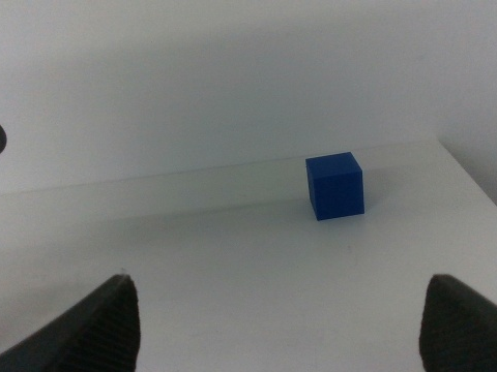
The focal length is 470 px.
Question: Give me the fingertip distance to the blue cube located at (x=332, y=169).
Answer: 0.364 metres

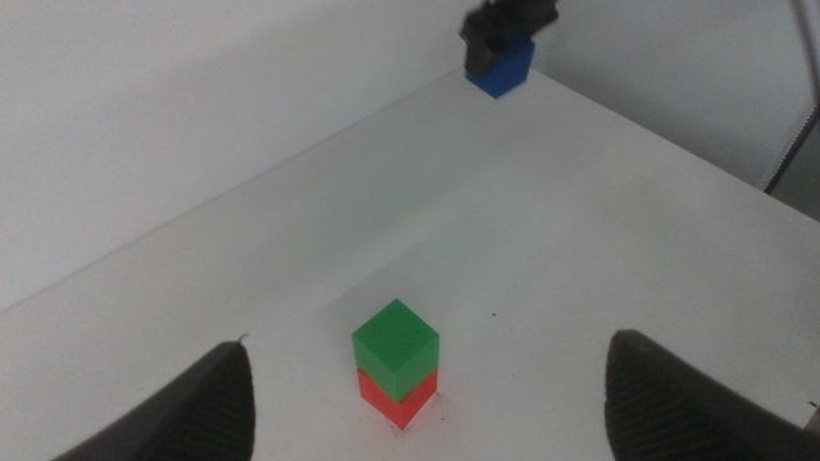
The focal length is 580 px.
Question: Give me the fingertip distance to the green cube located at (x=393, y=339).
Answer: 0.346 metres

